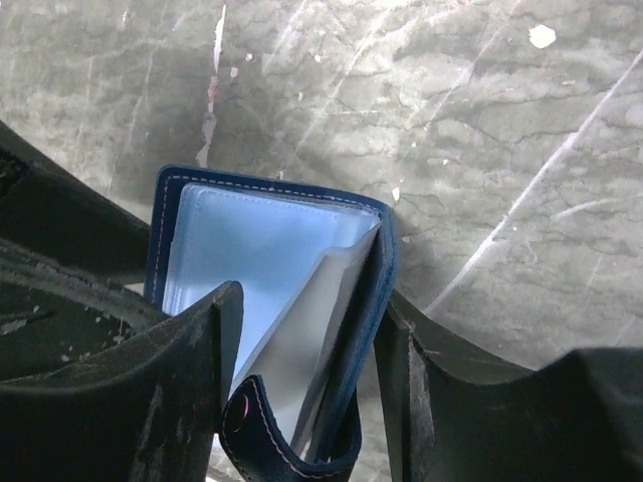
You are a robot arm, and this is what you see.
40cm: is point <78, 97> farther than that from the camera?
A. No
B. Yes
A. No
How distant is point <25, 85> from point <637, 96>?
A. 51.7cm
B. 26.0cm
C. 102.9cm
B. 26.0cm
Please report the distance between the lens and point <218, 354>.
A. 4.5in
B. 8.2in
A. 4.5in
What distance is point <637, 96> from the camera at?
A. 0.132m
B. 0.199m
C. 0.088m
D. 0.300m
A. 0.132m
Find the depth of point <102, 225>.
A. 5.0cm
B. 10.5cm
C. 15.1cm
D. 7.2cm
C. 15.1cm
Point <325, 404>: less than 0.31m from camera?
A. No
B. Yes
B. Yes
